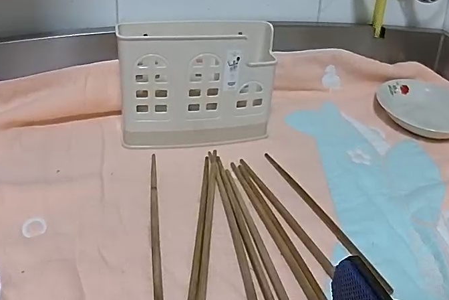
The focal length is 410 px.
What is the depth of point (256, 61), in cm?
53.2
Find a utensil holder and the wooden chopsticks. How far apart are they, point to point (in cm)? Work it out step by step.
Utensil holder: at (196, 86), depth ≈ 48.0 cm
Wooden chopsticks: at (239, 239), depth ≈ 37.3 cm
Offset in the image plane ≈ 15.9 cm
Depth offset = 48.0 - 37.3 = 10.7 cm
Straight-line distance = sqrt(offset in the image plane^2 + depth offset^2) = sqrt(15.9^2 + 10.7^2) = 19.2 cm
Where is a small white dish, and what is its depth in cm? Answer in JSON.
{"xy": [427, 110], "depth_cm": 59.8}
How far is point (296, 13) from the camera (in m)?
0.63
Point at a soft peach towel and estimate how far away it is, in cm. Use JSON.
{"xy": [56, 247], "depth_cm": 36.4}
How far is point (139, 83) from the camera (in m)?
0.47
